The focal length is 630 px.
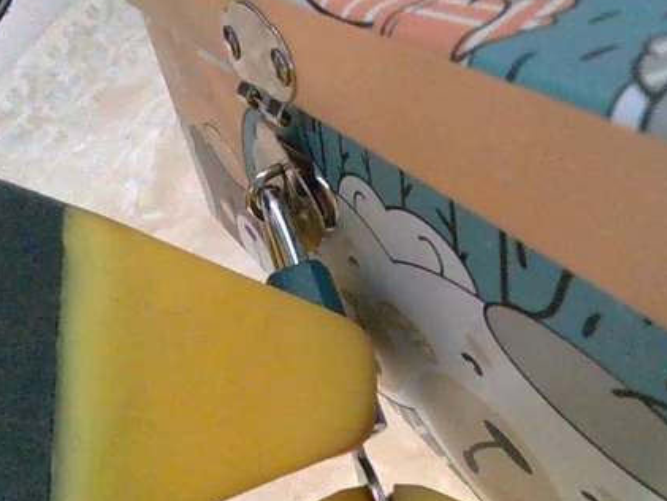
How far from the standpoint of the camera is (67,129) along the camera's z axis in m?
0.409

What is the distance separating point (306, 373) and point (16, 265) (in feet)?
0.107

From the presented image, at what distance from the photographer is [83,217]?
65 mm

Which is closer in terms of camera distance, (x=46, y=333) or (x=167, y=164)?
(x=46, y=333)

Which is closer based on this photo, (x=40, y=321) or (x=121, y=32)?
(x=40, y=321)

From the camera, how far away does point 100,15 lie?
51.8cm

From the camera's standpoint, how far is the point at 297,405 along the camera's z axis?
7.2 cm

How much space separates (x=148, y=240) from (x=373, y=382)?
3.3 centimetres

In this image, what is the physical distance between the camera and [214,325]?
6.9cm

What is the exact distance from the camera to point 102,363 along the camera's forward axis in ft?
0.203

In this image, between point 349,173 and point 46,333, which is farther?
point 349,173

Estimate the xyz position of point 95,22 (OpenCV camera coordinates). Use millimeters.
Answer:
(-186, -178, 511)

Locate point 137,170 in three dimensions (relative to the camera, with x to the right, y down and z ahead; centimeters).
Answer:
(-10.0, -4.0, 32.7)

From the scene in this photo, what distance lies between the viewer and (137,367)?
63mm

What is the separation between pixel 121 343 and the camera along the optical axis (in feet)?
0.206

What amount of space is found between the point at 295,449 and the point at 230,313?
0.68 inches

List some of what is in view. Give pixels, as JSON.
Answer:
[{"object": "padlock", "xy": [297, 281]}]
